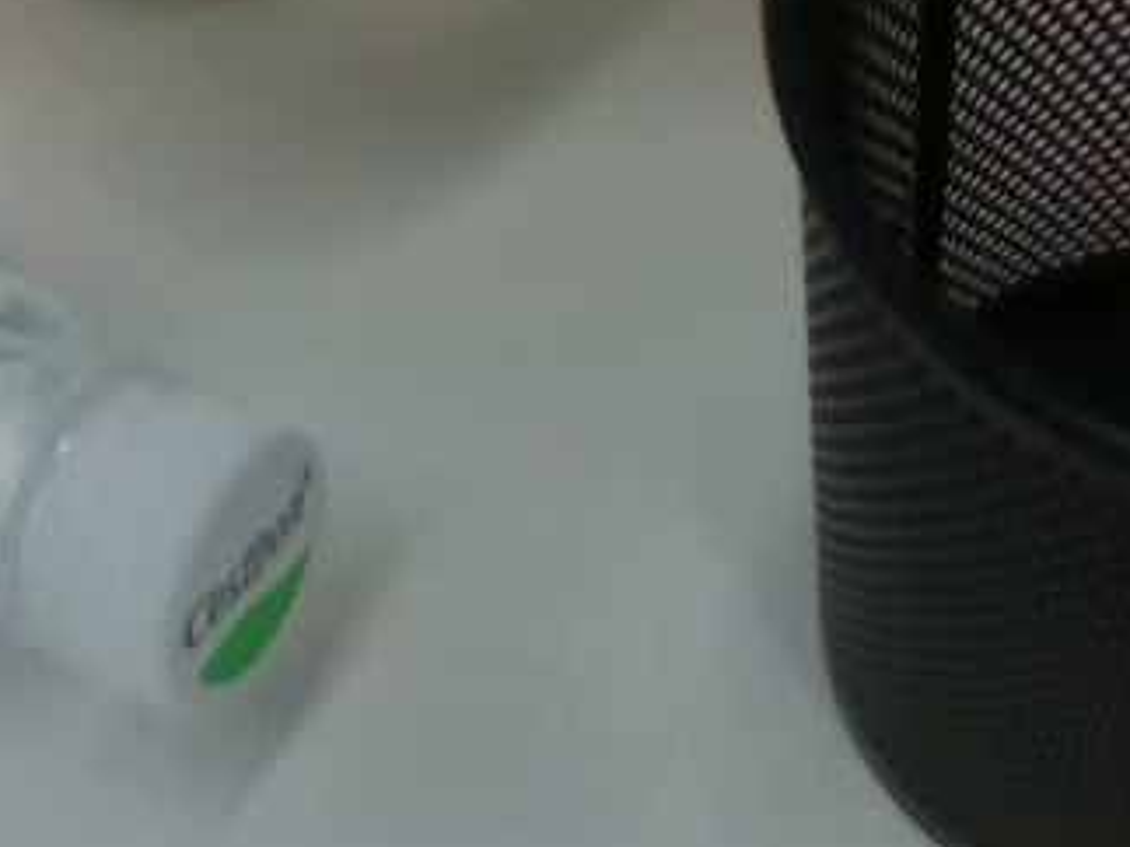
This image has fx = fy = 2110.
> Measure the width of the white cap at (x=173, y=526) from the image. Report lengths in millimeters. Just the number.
29
